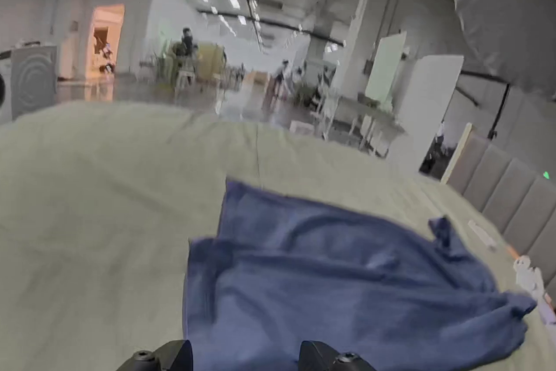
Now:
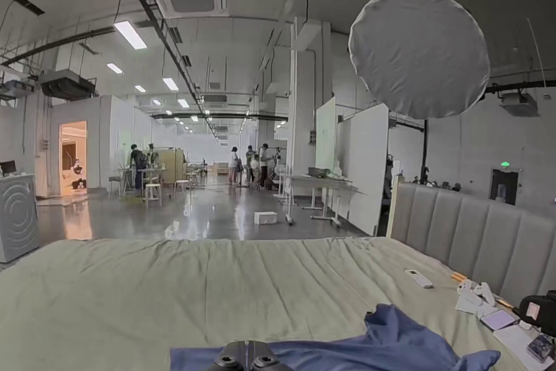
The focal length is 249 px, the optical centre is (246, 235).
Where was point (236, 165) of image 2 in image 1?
[277, 75]
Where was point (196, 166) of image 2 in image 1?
[234, 68]
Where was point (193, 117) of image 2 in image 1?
[241, 19]
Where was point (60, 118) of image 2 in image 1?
[96, 2]
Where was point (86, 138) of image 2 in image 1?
[121, 23]
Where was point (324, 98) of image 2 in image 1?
[389, 33]
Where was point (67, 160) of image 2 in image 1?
[97, 44]
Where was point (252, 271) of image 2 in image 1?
[313, 161]
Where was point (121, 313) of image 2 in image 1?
[136, 168]
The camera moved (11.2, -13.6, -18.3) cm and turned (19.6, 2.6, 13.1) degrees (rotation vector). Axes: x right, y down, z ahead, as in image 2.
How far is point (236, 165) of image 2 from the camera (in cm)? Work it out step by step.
Same point in image 1: (277, 75)
Lens distortion: too large to triangulate
Estimated depth ≈ 746.7 cm
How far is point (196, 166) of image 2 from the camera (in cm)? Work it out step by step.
Same point in image 1: (234, 68)
Lens distortion: too large to triangulate
Estimated depth ≈ 729.4 cm
